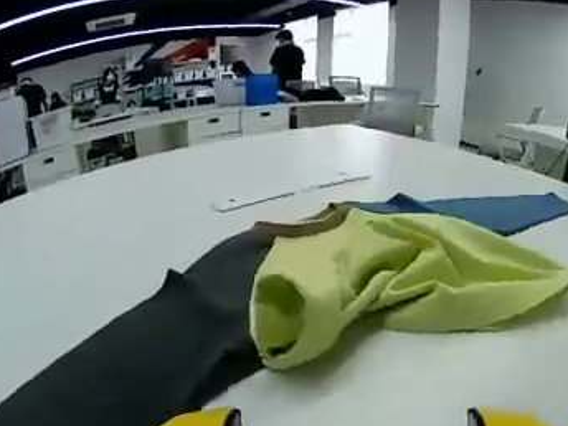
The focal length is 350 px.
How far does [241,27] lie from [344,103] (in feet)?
16.71

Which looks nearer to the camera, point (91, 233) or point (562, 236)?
point (562, 236)

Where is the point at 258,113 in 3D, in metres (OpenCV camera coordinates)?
(-0.205, -0.735, 2.503)

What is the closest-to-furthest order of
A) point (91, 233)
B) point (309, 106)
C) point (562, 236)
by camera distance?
point (562, 236) → point (91, 233) → point (309, 106)

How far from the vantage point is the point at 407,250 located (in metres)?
0.28

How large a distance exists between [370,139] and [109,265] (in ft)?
2.73

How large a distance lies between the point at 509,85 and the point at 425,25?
1545 millimetres

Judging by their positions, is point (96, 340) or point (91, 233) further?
point (91, 233)

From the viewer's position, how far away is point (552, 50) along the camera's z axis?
10.972ft

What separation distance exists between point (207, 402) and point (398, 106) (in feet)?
9.87

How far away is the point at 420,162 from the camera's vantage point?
0.74 metres

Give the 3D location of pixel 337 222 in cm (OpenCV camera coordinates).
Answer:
(6.5, 1.1, 42.0)

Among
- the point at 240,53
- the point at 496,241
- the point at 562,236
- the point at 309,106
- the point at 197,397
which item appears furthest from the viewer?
the point at 240,53

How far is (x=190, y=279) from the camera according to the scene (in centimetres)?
32.2

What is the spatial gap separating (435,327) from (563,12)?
5.38 metres

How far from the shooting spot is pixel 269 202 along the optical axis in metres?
0.53

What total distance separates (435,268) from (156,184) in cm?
58.2

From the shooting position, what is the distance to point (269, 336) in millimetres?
217

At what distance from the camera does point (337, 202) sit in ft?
1.69

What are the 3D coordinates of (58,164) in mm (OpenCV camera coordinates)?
(-1423, -354, 1840)

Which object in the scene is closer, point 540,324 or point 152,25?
point 540,324

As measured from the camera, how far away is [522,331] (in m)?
0.22

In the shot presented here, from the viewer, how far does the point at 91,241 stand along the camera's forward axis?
1.477 ft
